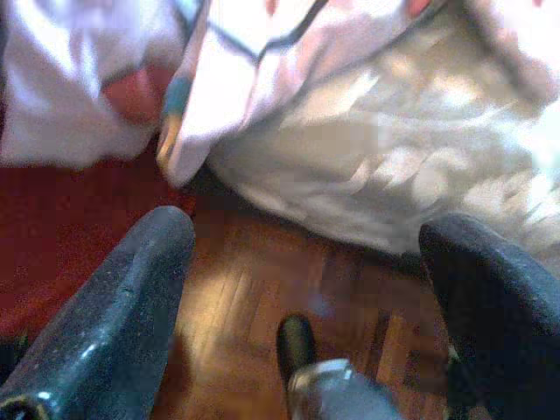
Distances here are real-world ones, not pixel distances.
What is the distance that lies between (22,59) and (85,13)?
5.3 centimetres

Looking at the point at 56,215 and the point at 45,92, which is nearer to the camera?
the point at 45,92

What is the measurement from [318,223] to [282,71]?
8.42 inches

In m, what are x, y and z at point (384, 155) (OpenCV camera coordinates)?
(0.087, -0.046, 0.299)

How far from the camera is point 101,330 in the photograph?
56 millimetres

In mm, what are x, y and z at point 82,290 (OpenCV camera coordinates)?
(-36, 14, 63)

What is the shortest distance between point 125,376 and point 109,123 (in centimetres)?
24.9

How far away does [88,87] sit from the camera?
0.808ft

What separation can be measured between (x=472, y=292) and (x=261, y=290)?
630mm

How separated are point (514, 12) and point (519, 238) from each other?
185 mm

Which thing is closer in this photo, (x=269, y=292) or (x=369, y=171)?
(x=369, y=171)

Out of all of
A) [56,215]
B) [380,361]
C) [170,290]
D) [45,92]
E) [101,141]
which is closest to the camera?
[170,290]

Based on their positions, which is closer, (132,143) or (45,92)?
(45,92)

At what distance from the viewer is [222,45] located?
0.800 feet

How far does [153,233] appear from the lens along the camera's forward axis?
80 millimetres

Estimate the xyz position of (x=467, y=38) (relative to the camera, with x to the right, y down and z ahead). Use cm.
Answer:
(14.5, -13.3, 27.1)

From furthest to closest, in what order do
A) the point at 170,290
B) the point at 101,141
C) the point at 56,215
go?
1. the point at 56,215
2. the point at 101,141
3. the point at 170,290

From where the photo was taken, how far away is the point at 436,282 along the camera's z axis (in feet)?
0.306

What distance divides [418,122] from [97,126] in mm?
254

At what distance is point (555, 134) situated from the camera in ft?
0.947

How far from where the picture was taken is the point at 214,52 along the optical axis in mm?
243

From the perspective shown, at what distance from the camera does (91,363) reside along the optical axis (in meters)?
0.053

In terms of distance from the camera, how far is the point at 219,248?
27.61 inches
